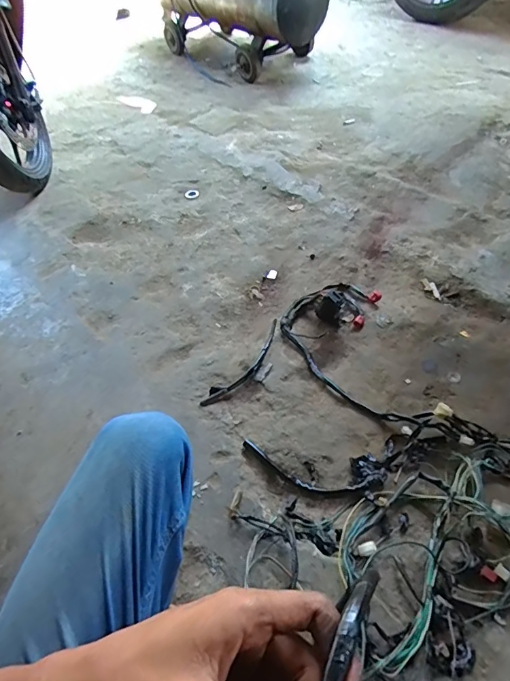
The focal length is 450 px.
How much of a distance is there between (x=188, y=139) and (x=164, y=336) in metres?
0.951

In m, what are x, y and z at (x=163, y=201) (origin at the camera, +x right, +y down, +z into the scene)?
(-0.296, -0.451, 1.448)

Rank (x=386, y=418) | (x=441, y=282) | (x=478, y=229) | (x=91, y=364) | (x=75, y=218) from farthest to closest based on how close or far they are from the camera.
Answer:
(x=75, y=218), (x=478, y=229), (x=441, y=282), (x=91, y=364), (x=386, y=418)

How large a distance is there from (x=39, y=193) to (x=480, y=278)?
139.7 cm

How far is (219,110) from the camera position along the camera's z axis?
1.842 meters

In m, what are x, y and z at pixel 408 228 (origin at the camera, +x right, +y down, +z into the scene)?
(0.435, -0.317, 1.268)

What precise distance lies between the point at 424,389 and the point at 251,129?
47.85 inches

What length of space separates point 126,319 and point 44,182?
795 mm

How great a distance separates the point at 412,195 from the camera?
54.26 inches

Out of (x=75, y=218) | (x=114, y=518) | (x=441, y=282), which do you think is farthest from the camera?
(x=75, y=218)

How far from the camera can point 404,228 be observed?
4.170 feet

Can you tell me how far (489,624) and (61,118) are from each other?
223.4cm

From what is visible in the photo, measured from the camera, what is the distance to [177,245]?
1290 millimetres

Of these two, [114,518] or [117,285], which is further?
[117,285]

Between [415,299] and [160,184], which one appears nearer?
[415,299]

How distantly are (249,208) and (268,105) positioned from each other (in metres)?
0.721

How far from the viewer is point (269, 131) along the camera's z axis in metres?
1.674

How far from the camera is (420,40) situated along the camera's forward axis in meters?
2.107

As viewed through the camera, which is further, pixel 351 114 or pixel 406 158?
pixel 351 114

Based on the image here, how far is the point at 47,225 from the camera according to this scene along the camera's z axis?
1375mm

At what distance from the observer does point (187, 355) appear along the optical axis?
1025mm

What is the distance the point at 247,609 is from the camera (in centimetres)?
23.1

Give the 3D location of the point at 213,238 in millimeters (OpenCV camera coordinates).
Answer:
(-121, -294, 1293)
